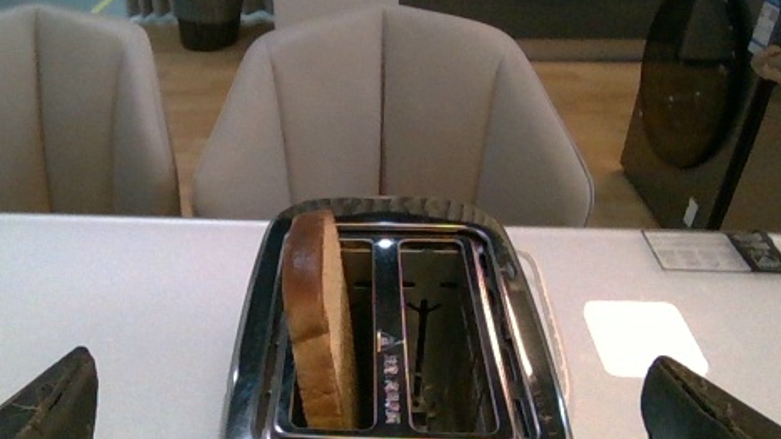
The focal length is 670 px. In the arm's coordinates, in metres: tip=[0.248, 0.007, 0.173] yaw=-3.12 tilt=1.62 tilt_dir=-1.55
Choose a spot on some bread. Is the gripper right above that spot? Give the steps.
Bread: at (321, 317)
Where the gripper would land: below the picture
Gap right in the picture ≈ -0.007 m
Gap up in the picture ≈ 0.167 m
Picture right, in the arm's axes = (cos(yaw), sin(yaw)) = (cos(-3.12), sin(-3.12)) = (-1.000, -0.022)
Picture up, in the arm's axes = (-sin(yaw), cos(yaw)) = (0.022, -1.000)
Move = gap right · picture right + gap up · picture up = -0.007 · (-1.000, -0.022) + 0.167 · (0.022, -1.000) = (0.011, -0.167) m
Goal = tip + move = (0.248, 0.007) + (0.011, -0.167) = (0.259, -0.160) m
Length of the move = √(0.011² + (-0.167)²) = 0.167 m
Lined up (within 0.02 m)? 0.167 ≥ 0.02, so no
